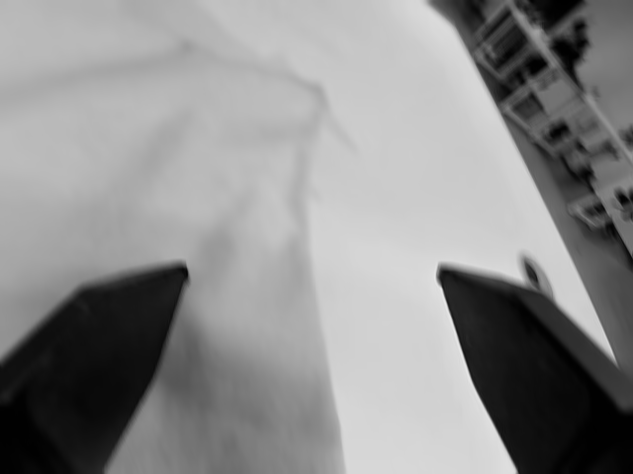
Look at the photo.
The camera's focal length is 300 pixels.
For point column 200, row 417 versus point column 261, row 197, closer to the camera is point column 200, row 417.
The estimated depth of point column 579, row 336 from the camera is 6 centimetres.
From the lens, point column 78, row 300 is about 6 centimetres away.
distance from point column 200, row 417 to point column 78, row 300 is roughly 6 centimetres
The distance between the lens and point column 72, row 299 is 6 centimetres.
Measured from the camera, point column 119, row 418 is 7 centimetres away.
